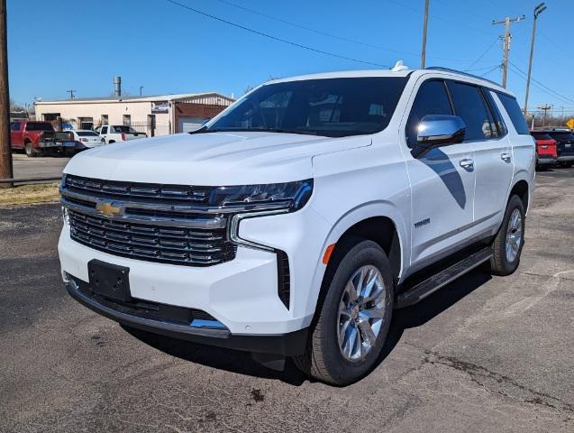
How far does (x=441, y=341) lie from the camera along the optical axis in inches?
161

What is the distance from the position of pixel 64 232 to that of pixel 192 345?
122cm

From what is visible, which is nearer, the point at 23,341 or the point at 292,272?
the point at 292,272

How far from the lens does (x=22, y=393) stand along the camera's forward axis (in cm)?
324

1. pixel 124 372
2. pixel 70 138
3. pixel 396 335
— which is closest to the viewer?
pixel 124 372

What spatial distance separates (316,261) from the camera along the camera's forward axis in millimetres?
2811

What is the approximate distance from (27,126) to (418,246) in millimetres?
29176

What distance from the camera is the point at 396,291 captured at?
3.82 metres

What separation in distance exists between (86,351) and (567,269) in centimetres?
539

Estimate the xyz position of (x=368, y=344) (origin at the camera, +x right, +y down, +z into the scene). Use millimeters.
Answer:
(526, 827, 3453)

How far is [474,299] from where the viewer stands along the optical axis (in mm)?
5129

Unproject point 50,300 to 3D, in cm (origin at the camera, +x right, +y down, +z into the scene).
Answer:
(-218, 78, 491)

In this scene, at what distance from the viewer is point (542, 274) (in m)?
6.07

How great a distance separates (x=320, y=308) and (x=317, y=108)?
193 cm

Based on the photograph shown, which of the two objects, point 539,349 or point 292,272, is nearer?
point 292,272

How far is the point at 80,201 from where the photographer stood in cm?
333

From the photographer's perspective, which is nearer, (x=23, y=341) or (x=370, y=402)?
(x=370, y=402)

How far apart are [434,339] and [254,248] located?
2080mm

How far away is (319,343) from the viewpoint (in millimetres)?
3008

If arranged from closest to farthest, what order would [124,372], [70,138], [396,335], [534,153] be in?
[124,372]
[396,335]
[534,153]
[70,138]

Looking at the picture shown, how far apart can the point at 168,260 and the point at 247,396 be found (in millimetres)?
999

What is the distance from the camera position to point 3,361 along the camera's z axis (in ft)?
12.0

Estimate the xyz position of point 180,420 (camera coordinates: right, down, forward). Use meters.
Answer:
(-0.59, 1.13, 2.94)
